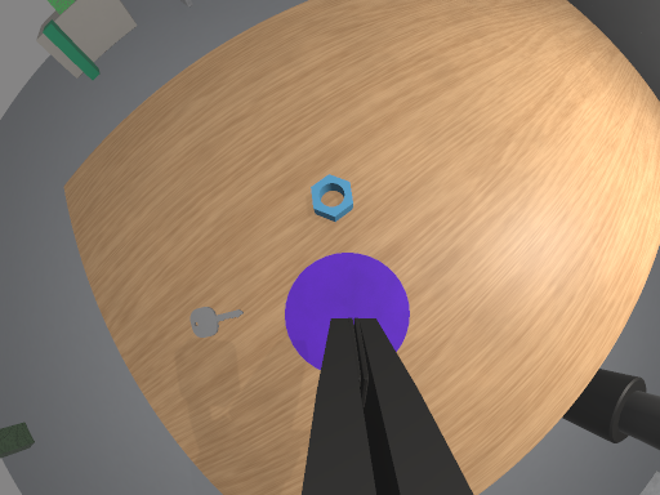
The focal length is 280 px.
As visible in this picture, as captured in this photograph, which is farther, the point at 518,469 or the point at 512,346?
the point at 518,469

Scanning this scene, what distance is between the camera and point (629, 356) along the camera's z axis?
904mm

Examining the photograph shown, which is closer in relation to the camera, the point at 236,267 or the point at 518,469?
the point at 236,267

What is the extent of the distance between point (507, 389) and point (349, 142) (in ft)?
0.91

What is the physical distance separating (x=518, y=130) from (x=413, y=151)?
0.450ft

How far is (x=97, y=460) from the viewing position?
955mm

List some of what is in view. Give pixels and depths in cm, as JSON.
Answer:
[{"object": "nut", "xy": [331, 186], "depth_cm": 23.2}, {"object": "coaster", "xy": [343, 297], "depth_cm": 22.3}, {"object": "key", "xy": [209, 320], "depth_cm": 22.5}]

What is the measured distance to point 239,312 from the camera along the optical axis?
0.741 feet

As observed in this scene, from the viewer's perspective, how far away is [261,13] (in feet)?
4.58

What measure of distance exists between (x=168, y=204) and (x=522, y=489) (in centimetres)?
185.8

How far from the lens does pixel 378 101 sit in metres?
0.26

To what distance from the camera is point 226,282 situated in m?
0.23

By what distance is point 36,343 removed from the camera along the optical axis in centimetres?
109.7

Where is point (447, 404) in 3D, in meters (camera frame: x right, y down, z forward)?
(0.103, 0.137, 0.206)

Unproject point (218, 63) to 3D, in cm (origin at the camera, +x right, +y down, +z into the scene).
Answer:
(-13.8, -22.7, 28.0)

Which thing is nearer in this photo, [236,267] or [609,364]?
[236,267]

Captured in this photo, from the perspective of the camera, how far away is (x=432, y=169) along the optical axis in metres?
0.24

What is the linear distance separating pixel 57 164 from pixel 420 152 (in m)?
2.39
